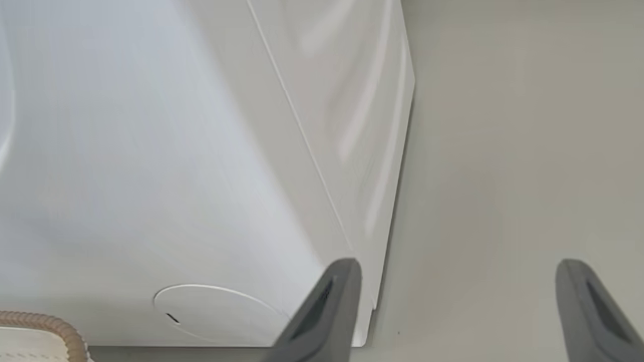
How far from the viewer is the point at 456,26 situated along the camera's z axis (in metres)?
0.779

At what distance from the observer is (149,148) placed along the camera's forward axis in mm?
284

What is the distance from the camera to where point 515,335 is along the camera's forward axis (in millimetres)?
408

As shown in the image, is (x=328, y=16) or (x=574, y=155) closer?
(x=328, y=16)

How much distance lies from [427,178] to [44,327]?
0.373 metres

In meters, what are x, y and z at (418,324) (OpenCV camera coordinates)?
(0.088, 0.132, 0.446)

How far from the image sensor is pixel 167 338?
1.585ft

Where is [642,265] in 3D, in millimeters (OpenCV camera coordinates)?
(296, 79, 409)

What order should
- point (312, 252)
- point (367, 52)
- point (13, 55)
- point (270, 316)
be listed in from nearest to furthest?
point (13, 55)
point (312, 252)
point (270, 316)
point (367, 52)

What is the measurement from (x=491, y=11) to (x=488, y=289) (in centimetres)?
52.4

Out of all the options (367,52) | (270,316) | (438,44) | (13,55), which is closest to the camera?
(13,55)

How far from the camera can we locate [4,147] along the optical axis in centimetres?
31.7

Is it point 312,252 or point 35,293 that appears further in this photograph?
point 35,293

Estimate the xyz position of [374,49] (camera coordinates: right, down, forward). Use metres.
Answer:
(0.052, -0.128, 0.486)

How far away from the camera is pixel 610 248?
43.3 cm

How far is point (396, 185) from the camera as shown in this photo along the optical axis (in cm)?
54.7

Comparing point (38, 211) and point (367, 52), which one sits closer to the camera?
point (38, 211)

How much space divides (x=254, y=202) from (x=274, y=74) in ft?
0.239

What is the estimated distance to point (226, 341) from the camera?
465 mm

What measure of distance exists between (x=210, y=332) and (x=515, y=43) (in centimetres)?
56.5

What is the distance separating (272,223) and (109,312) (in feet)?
0.730

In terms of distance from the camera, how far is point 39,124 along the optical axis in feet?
0.949

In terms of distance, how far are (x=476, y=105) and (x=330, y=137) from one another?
341 mm
